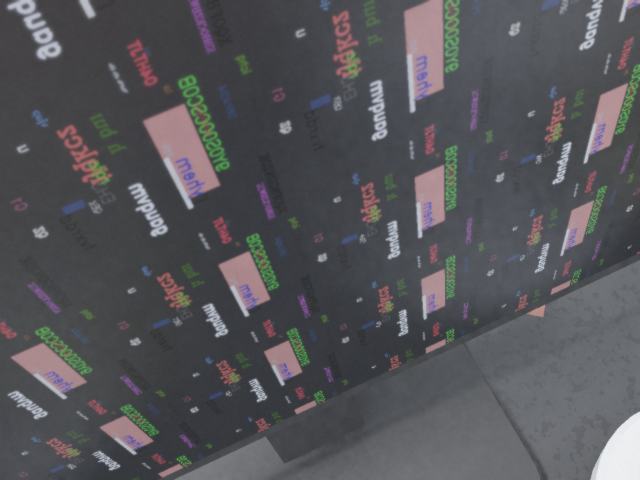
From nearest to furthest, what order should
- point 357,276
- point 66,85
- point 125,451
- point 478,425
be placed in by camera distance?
point 66,85 < point 357,276 < point 125,451 < point 478,425

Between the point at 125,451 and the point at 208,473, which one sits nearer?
the point at 125,451

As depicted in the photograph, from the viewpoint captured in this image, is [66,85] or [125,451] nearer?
[66,85]

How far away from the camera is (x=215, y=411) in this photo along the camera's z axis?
0.338 metres

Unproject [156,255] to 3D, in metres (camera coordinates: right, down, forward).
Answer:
(-0.051, 0.005, 0.233)

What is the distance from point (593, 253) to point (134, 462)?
0.245 m

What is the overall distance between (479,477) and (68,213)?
1.059ft

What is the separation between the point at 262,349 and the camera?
0.310 metres

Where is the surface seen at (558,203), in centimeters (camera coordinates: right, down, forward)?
(10.1, -1.5, 31.6)

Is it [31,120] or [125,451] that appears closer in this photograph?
[31,120]

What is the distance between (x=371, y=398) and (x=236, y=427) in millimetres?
135

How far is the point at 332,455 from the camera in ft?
1.506

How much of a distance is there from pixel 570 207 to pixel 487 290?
58mm

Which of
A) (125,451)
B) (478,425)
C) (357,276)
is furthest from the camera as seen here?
(478,425)

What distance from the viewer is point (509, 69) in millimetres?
232

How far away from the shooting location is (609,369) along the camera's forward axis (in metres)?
0.472

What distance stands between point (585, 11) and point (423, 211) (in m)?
0.088

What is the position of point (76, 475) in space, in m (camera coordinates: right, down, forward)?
(-0.108, 0.105, 0.331)

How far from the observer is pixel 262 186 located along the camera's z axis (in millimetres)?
227

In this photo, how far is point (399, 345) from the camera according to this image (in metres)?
0.364

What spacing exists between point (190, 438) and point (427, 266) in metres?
0.139

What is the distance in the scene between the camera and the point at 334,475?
0.452m

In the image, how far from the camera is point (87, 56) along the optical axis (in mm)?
167
